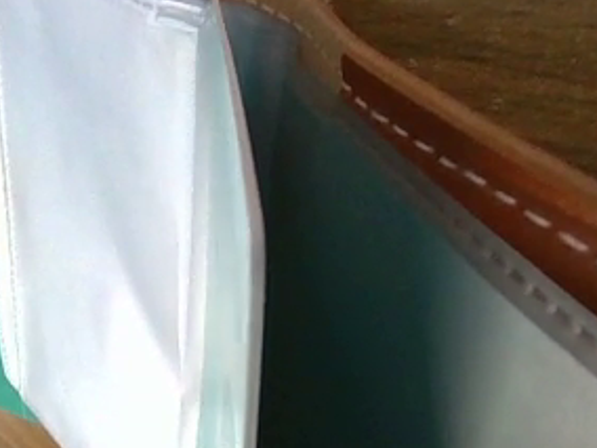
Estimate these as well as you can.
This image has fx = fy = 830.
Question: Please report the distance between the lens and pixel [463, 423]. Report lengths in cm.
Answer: 7.6

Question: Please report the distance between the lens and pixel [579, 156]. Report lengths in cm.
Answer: 7.0

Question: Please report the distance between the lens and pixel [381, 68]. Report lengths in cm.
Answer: 8.3

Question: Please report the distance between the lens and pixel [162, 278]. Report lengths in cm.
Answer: 11.3

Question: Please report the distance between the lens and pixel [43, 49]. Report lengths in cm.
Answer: 11.7

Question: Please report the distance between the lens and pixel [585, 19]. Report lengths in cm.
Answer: 6.7

